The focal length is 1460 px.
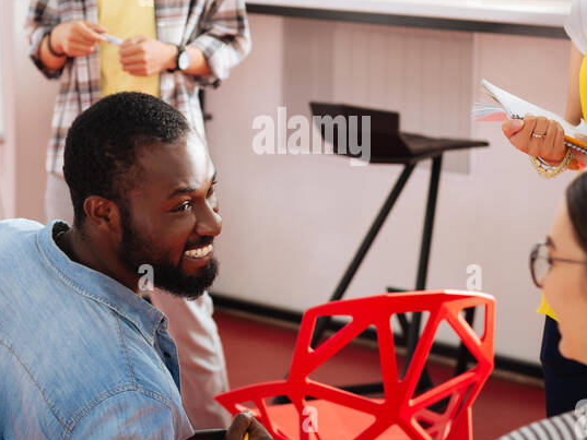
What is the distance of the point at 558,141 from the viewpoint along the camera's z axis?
2.17 m

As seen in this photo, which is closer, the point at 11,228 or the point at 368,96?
the point at 11,228

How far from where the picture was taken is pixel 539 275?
1303 millimetres

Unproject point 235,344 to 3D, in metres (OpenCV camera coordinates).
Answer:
(-0.19, 0.41, 4.79)

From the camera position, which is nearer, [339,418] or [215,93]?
[339,418]

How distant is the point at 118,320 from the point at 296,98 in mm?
3263

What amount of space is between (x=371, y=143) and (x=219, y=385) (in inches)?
29.6

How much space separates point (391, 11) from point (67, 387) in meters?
2.75

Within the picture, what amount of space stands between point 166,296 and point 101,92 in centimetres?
55

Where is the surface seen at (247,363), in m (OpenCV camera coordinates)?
(-0.14, 0.45, 4.56)

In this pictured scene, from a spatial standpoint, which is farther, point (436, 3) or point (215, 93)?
point (215, 93)

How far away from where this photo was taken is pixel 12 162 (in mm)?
4825

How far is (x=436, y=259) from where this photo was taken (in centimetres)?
463

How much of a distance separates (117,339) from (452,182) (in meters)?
2.96

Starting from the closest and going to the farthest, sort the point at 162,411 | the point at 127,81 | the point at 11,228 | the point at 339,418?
the point at 162,411
the point at 11,228
the point at 339,418
the point at 127,81

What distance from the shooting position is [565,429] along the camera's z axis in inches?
46.6

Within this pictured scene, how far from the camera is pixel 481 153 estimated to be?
4439mm

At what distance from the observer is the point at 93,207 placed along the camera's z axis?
1824 mm

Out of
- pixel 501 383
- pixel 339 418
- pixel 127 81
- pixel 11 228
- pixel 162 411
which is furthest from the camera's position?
pixel 501 383

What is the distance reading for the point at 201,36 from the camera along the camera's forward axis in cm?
373

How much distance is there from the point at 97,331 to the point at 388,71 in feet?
10.0

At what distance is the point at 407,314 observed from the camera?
4.48 m

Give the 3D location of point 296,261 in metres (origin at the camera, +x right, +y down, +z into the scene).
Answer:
(0.01, 0.14, 4.99)
